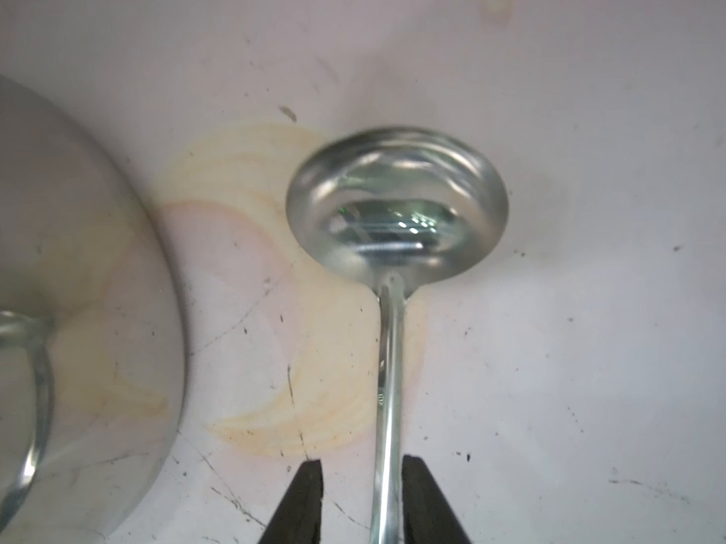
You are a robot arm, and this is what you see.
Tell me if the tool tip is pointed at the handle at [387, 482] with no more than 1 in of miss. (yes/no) no
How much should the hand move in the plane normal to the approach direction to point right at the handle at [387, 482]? It's 1.3 cm to the right and 6.1 cm down.
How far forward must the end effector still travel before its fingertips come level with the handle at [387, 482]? 4.1 cm more.
